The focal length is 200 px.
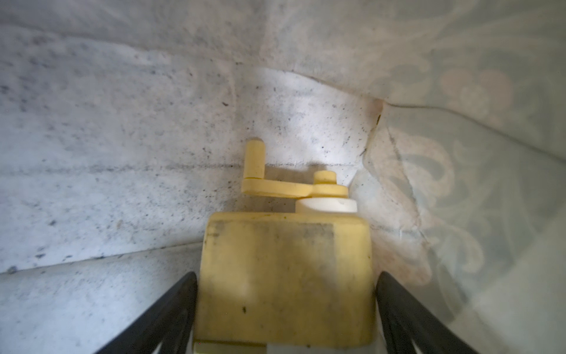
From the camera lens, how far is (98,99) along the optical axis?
0.096m

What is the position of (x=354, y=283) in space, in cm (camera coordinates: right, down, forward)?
(3.2, 4.6, 9.0)

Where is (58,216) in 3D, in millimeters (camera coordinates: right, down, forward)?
(-110, 20, 97)

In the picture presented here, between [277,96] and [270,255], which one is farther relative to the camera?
[277,96]

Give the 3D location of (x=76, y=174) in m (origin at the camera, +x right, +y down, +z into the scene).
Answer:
(-0.102, 0.001, 0.098)

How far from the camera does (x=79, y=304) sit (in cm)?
10.0

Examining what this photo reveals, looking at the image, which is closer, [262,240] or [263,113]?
[262,240]

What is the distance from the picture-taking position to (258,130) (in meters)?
0.123

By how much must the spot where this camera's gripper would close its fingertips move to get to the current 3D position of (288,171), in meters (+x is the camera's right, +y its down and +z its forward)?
(0.003, -0.052, 0.036)

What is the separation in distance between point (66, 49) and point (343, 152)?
154mm

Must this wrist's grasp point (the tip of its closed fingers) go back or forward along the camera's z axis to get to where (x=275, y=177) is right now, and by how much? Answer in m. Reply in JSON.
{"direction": "forward", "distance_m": 0.034}

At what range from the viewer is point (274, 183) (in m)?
0.109

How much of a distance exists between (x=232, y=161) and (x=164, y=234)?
0.055 meters

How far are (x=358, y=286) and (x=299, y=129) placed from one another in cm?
8.8

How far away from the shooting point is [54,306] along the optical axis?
0.097 m

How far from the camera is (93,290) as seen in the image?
0.339 ft

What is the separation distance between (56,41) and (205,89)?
63 millimetres

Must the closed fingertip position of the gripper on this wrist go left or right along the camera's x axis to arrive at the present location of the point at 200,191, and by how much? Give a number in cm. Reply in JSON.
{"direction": "left", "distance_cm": 5.1}

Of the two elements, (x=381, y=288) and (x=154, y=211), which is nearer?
(x=381, y=288)

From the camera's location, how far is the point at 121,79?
0.098m

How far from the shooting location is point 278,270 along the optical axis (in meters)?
0.090

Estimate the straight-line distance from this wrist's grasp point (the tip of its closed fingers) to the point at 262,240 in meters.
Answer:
0.024

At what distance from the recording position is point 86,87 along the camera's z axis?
93 millimetres

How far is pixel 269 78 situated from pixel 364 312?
12.3 centimetres

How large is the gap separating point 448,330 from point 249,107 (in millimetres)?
124
